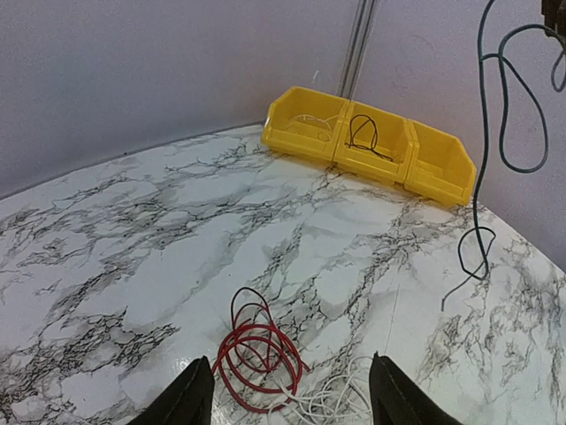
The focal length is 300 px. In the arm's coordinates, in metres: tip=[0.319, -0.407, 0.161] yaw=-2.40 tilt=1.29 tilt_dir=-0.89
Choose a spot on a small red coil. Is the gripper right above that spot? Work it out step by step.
Small red coil: at (278, 343)
Where the gripper would land: below the picture
Offset right in the picture ≈ 0.016 m
Offset up in the picture ≈ 0.082 m
Picture right, in the arm's axes = (cos(yaw), sin(yaw)) = (cos(-2.40), sin(-2.40)) = (-0.737, -0.675)
Picture up, in the arm's axes = (-sin(yaw), cos(yaw)) = (0.675, -0.737)
Move = offset right × picture right + offset up × picture up = 0.016 × (-0.737, -0.675) + 0.082 × (0.675, -0.737) = (0.044, -0.071) m
Goal = tip + move = (0.319, -0.407) + (0.044, -0.071) = (0.363, -0.478) m
Length of the move = √(0.044² + (-0.071)²) = 0.084 m
Lined up (within 0.02 m)? 0.084 ≥ 0.02, so no
